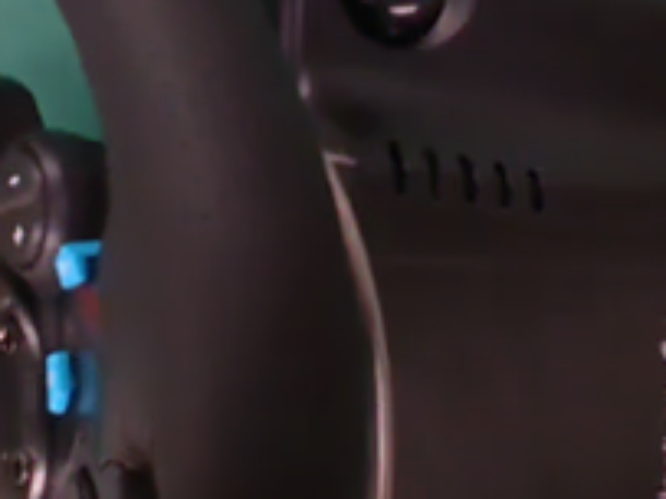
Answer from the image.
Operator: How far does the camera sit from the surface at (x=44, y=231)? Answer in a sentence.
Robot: The range from the camera to the surface at (x=44, y=231) is 30.7 cm.
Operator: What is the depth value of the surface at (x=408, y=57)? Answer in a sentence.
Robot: The surface at (x=408, y=57) appears at a camera distance of 34.2 cm.
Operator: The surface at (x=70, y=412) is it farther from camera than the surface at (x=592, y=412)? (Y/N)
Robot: N
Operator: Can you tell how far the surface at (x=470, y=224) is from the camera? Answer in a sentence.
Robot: The surface at (x=470, y=224) has a depth from the camera of 33.9 cm.
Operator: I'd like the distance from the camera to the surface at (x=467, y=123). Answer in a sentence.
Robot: From where the picture was taken, the surface at (x=467, y=123) is about 34.5 cm away.
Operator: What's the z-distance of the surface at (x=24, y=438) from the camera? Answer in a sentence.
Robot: The surface at (x=24, y=438) sits 31.8 cm from the camera.
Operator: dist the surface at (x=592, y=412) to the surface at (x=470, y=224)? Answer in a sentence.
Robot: A straight line from the surface at (x=592, y=412) to the surface at (x=470, y=224) would be 5.9 cm long.
